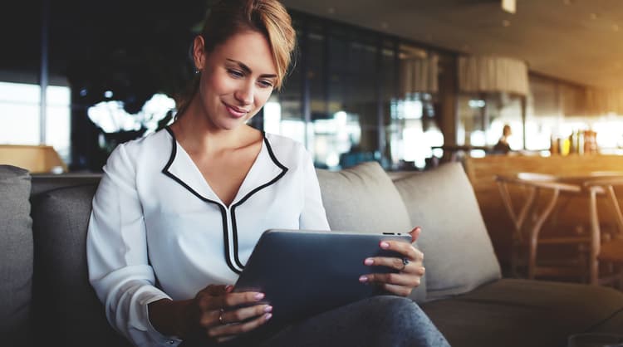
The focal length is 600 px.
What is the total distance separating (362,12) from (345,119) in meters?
1.83

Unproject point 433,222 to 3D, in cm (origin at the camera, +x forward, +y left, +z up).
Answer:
(207, -42, -17)

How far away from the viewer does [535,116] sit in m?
16.2

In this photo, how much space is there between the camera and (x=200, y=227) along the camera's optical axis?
1170 millimetres

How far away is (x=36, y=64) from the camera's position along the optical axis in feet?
20.0

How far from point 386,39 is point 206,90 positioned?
9666 mm

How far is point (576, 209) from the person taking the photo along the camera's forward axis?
4234 mm

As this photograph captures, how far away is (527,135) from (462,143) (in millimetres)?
3375

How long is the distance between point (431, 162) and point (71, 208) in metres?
3.36

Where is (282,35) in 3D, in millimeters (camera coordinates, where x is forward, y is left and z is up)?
(1287, 63, 296)

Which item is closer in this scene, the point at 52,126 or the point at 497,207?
the point at 497,207

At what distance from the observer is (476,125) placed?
42.6ft

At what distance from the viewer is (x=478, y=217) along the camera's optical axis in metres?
2.28

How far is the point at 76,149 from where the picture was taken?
639cm

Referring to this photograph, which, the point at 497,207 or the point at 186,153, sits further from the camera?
the point at 497,207

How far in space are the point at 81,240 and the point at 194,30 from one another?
17.3ft

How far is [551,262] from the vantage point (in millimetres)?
3922

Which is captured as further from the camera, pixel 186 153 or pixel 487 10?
pixel 487 10

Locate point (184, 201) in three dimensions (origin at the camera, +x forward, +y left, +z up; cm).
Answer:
(118, 25, -5)

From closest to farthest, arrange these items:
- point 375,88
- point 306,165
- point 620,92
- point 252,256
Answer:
point 252,256 < point 306,165 < point 375,88 < point 620,92

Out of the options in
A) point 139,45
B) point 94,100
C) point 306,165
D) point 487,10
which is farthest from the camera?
point 487,10

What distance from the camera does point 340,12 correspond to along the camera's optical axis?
28.6 ft

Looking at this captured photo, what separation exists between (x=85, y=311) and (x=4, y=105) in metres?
5.26
